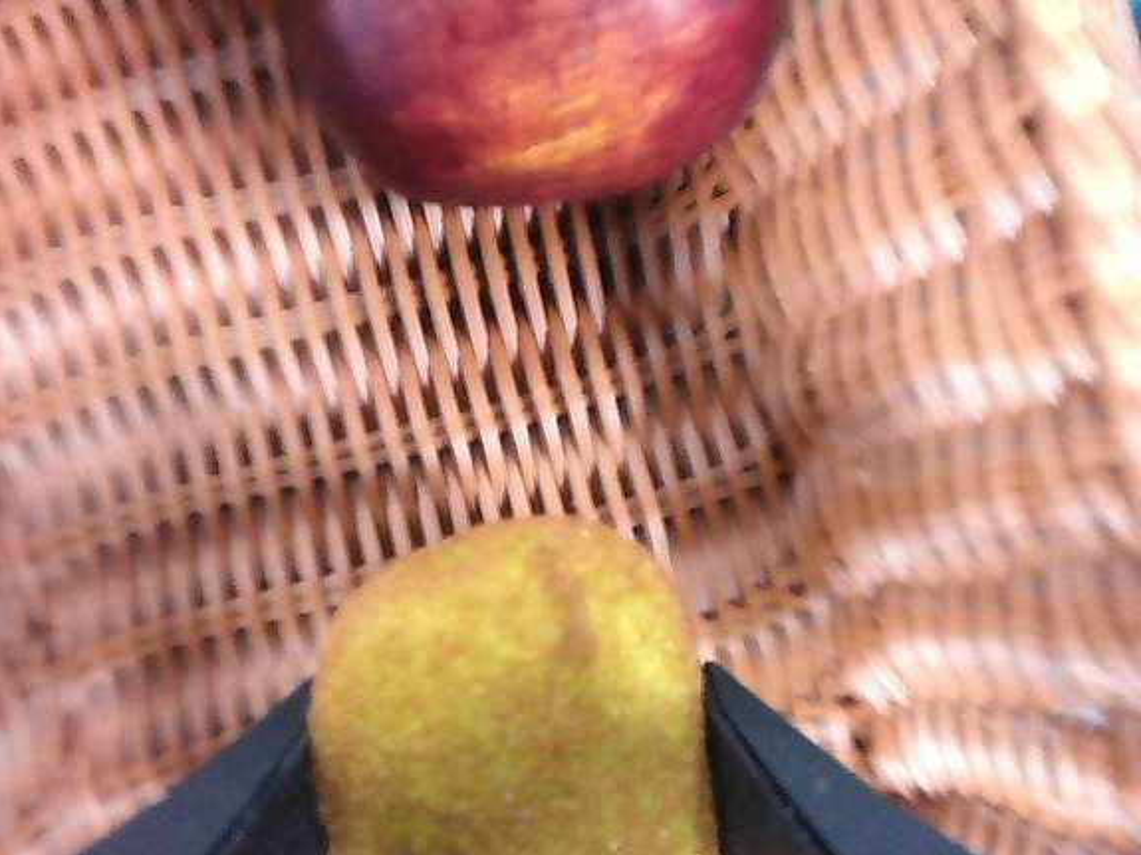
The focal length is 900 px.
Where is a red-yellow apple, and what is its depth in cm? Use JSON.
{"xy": [526, 80], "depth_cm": 10.5}
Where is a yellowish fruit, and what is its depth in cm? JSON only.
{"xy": [516, 744], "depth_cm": 9.5}
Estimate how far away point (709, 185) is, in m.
0.153
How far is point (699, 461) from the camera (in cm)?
15.7
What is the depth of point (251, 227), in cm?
15.5
